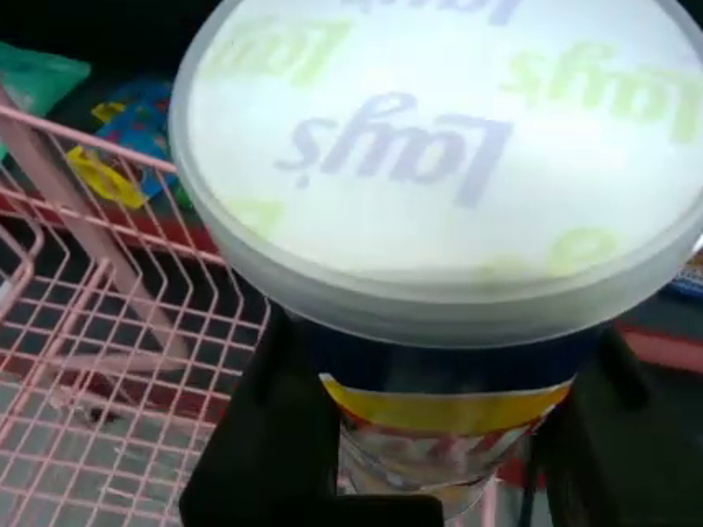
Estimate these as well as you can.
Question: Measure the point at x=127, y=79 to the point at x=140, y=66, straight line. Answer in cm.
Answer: 3 cm.

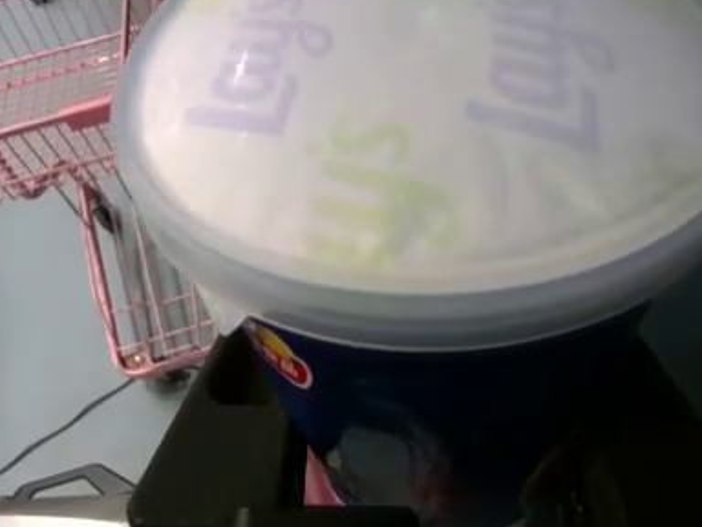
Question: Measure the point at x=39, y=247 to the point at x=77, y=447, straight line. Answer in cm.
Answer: 53 cm.

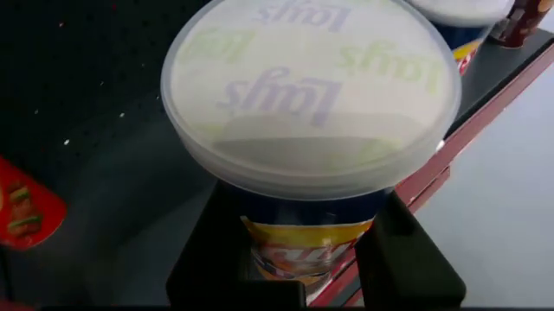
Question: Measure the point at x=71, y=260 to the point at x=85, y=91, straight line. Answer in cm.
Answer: 20 cm.

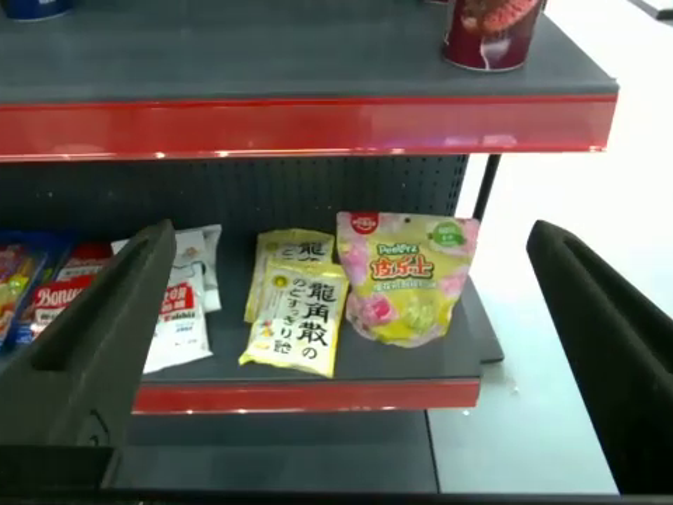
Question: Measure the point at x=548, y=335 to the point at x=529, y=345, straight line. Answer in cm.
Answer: 7 cm.

